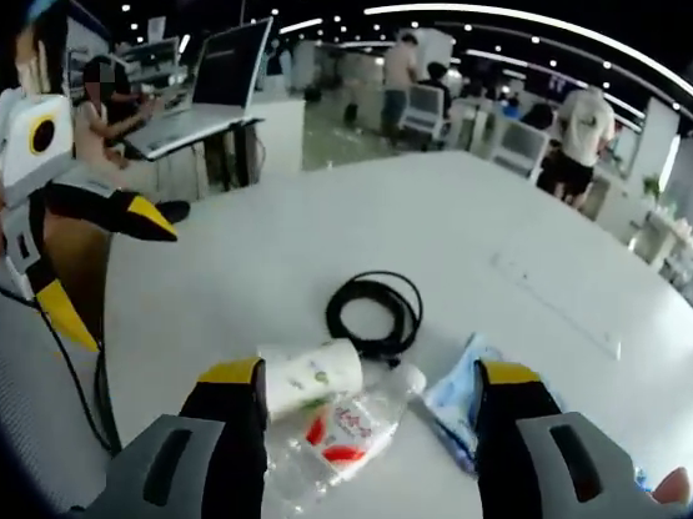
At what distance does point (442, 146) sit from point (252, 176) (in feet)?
8.326

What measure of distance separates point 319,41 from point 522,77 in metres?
3.737

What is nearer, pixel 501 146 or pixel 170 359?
pixel 170 359

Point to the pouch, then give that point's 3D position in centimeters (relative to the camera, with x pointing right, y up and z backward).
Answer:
[455,389], at (10.2, -12.7, -21.8)

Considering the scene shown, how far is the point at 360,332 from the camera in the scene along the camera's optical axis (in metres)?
0.288

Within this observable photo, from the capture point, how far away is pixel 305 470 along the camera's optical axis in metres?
0.140

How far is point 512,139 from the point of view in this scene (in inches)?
70.85

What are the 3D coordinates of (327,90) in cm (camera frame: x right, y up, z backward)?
(-38.9, 302.7, -406.6)

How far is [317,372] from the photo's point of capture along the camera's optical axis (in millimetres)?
192

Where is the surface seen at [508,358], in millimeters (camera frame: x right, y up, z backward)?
(191, -122, -258)

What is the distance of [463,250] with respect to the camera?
1.378 ft

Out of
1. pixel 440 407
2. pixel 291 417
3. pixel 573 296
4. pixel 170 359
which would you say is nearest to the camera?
pixel 291 417

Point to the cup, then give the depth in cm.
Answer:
(311, 376), 18.8 cm

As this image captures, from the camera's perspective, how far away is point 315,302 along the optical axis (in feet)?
1.043

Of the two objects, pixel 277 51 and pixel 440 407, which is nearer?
pixel 440 407

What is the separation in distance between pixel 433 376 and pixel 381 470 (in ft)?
0.376

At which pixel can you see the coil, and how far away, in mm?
[373, 315], 308 mm

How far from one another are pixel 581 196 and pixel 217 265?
2.777m

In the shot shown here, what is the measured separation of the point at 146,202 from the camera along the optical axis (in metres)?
0.159

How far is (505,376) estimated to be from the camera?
78mm
